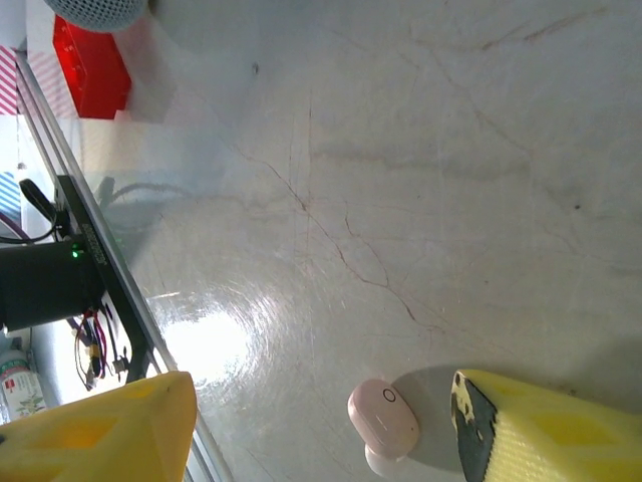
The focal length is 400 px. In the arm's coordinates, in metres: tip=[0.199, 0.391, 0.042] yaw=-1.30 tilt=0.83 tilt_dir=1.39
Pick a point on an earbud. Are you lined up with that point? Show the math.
Earbud: pixel (384, 416)
Where the gripper would land if it went straight down: (395, 353)
Error right in the image ≈ 0.001 m
Error up in the image ≈ -0.016 m
Image right, in the arm's axes = (cos(yaw), sin(yaw)) = (cos(-1.30), sin(-1.30)) = (0.267, -0.964)
Image up, in the arm's axes = (-sin(yaw), cos(yaw)) = (0.964, 0.267)
Move = error right × image right + error up × image up = 0.001 × (0.267, -0.964) + (-0.016) × (0.964, 0.267) = (-0.015, -0.005) m
Goal = tip + move = (0.199, 0.391) + (-0.015, -0.005) = (0.184, 0.386) m
Distance to move = √((-0.015)² + (-0.005)²) = 0.016 m
Lined up (within 0.02 m)? 0.016 < 0.02, so yes
